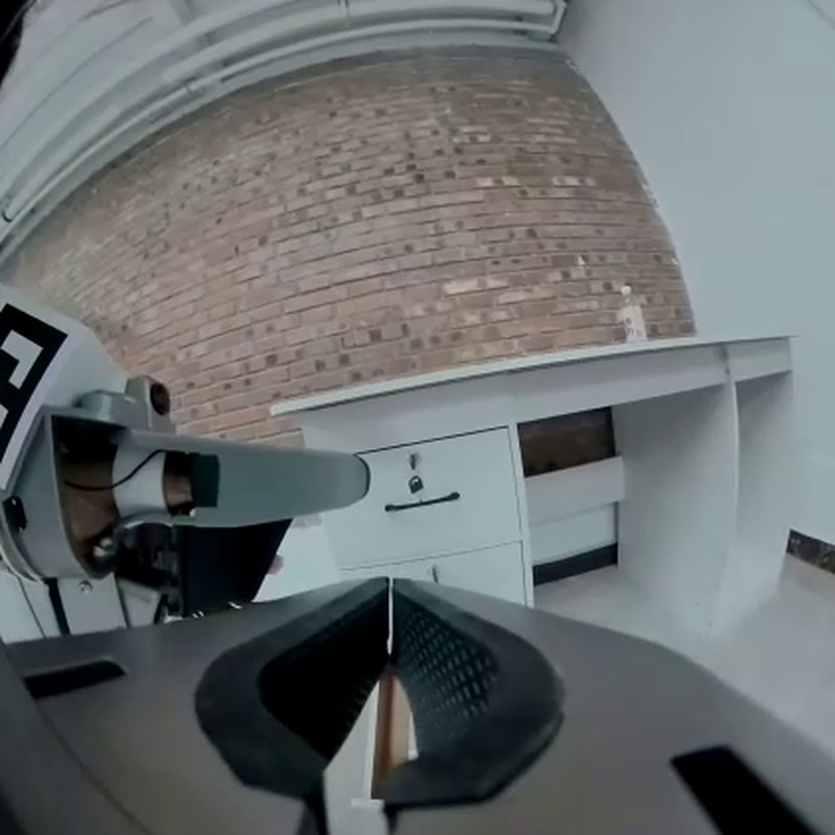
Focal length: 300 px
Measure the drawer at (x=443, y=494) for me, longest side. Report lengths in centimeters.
About 30.4 cm.
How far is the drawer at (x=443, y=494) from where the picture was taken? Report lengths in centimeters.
About 45.3 cm.
